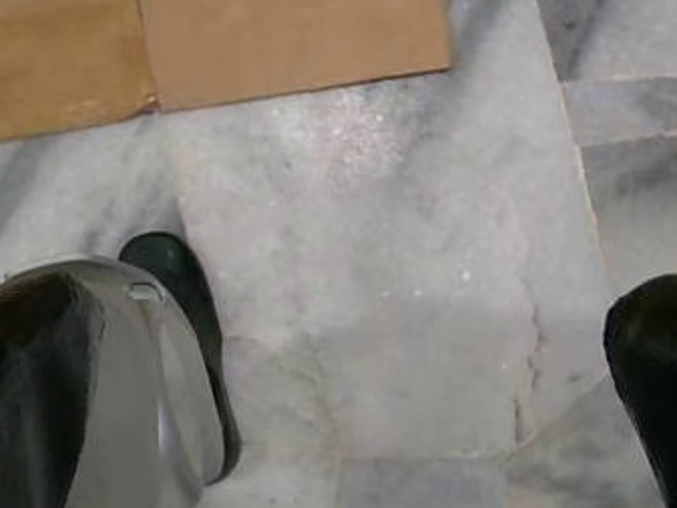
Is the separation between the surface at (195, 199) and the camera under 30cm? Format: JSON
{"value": false}
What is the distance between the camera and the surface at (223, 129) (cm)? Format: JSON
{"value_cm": 61.3}
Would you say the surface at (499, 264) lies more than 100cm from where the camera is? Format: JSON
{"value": false}
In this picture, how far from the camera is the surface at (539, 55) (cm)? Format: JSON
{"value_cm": 64.0}
